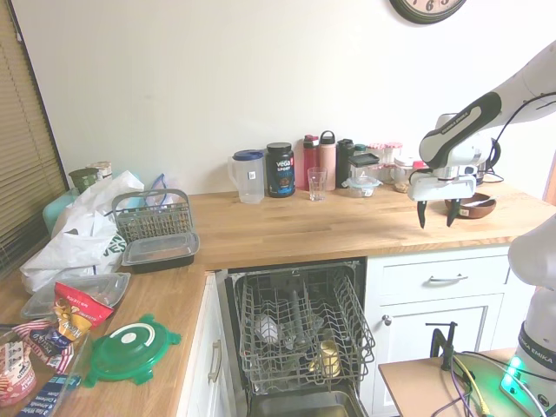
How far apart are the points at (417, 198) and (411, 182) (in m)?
0.053
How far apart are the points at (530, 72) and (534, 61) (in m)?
0.021
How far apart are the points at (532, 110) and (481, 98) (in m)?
0.096
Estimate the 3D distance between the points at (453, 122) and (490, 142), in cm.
14.7
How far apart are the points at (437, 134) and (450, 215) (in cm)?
33.5
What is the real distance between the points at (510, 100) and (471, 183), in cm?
37.9
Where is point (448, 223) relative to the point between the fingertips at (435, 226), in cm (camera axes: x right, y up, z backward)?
3.9, 0.8, 0.5
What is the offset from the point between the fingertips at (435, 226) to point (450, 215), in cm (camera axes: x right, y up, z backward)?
3.8, 3.3, 1.7
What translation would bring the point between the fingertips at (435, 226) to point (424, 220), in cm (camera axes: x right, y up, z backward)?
-4.5, 2.0, 2.3
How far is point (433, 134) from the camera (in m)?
0.869
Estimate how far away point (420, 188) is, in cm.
102.7
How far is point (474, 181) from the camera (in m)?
1.023
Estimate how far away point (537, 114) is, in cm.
69.0
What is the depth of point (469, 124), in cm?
76.6
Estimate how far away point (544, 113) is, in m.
0.686
